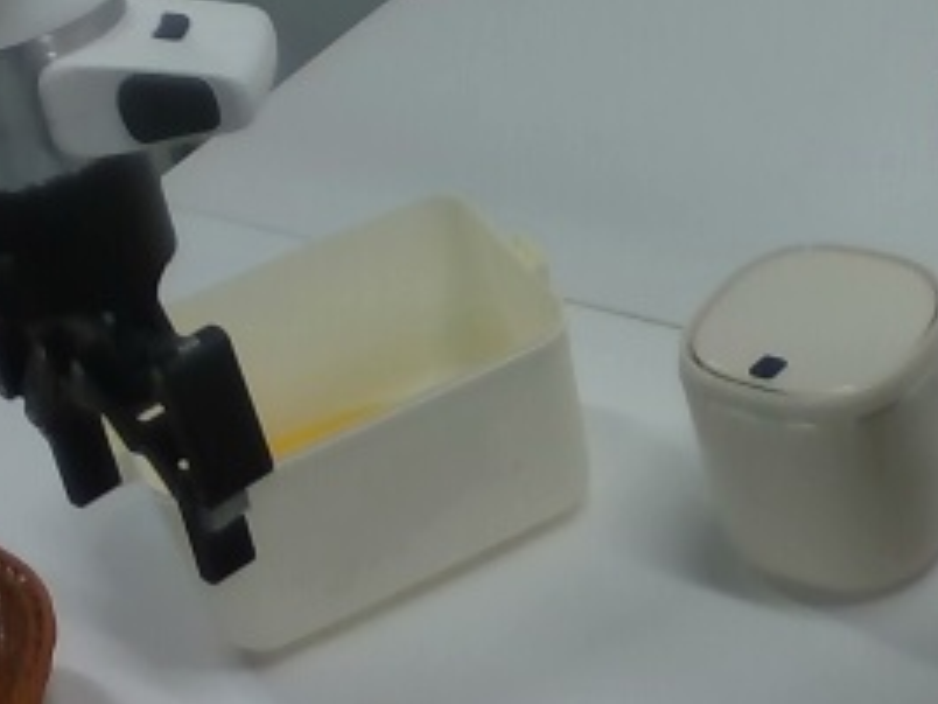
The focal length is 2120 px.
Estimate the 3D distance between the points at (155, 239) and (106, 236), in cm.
2.3
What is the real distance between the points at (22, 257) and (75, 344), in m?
0.057
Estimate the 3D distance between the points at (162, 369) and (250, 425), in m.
0.040
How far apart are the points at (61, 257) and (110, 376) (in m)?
0.056
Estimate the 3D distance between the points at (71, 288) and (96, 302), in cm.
1.0
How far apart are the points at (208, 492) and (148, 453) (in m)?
0.031
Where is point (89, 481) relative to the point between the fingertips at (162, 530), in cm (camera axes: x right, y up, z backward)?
-3.3, 1.6, -2.5
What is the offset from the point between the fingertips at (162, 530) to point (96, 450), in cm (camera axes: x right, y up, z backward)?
-3.0, 2.9, -2.4
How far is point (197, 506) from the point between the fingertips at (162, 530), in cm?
6.1
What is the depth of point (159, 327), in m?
0.745
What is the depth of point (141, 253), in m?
0.735
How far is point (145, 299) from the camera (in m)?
0.739
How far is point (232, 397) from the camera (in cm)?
73.2
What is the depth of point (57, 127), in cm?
69.0
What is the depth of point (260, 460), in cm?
74.3
